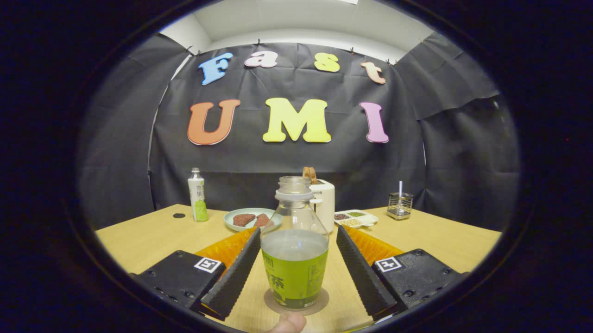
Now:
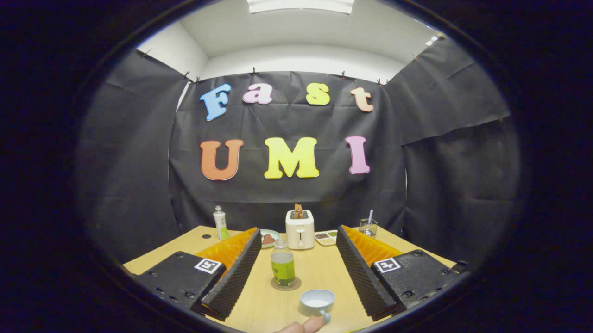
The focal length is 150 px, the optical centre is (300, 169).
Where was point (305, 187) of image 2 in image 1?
[313, 154]
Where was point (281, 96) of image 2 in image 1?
[287, 62]
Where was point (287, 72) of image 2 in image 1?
[293, 44]
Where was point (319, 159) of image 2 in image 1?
[330, 122]
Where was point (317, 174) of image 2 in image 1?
[328, 138]
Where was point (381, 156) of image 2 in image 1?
[397, 129]
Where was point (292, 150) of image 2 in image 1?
[298, 110]
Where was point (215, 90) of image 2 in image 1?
[216, 58]
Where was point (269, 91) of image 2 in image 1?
[274, 57]
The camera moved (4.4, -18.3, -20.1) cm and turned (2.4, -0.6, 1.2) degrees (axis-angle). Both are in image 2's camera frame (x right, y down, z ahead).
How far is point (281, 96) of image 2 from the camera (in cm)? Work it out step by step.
Same point in image 1: (287, 62)
Lens distortion: too large to triangulate
Estimated depth ≈ 99.1 cm
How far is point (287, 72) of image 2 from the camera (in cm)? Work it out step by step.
Same point in image 1: (293, 44)
Lens distortion: too large to triangulate
Estimated depth ≈ 100.3 cm
